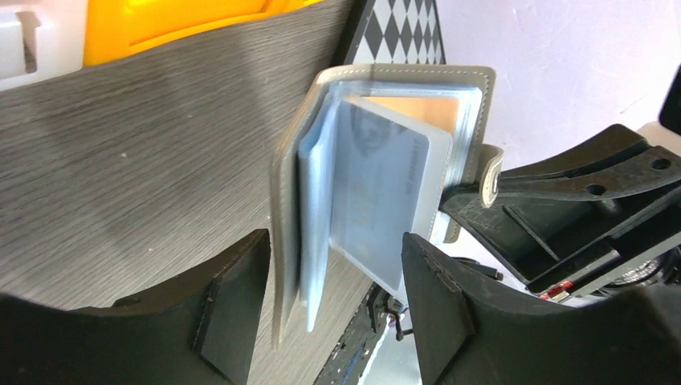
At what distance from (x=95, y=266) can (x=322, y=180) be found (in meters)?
0.120

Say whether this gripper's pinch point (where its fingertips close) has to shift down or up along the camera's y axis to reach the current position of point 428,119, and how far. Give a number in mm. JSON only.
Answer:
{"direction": "up", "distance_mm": 53}

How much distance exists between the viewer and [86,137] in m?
0.154

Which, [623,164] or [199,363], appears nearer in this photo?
[199,363]

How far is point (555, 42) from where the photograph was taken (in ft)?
1.842

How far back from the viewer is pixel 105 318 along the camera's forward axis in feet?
0.147

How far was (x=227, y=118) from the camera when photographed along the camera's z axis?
0.739 feet

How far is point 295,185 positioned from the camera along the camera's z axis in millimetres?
129

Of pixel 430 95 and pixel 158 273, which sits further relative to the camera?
pixel 158 273

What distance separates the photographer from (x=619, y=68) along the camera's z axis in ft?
1.776

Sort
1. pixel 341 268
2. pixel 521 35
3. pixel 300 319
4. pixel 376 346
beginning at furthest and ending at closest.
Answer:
pixel 521 35, pixel 376 346, pixel 341 268, pixel 300 319

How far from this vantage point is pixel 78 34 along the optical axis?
0.110 meters

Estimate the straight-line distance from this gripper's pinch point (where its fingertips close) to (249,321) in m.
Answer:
0.050

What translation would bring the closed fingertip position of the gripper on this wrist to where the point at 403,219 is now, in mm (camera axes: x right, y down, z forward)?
(31, -7, 3)

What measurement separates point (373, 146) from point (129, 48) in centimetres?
10.3

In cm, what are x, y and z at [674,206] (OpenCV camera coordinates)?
(17.4, 0.7, 18.0)

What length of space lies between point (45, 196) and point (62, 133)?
1.09 inches

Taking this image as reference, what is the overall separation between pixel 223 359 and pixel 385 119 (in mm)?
101

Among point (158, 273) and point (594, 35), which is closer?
point (158, 273)

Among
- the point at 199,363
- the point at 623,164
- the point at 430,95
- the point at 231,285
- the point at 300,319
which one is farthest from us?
the point at 300,319

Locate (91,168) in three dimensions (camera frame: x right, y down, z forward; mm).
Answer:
(-114, -12, 158)

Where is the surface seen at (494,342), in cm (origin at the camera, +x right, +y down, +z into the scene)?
(2.7, 2.6, 6.0)

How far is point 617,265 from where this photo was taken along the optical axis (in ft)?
0.615

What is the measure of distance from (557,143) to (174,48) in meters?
0.666

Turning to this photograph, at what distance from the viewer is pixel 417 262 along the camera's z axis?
0.379 ft

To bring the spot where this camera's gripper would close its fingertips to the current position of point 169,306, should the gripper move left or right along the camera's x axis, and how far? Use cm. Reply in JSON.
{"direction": "left", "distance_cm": 3.0}

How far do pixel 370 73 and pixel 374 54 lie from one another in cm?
22.4
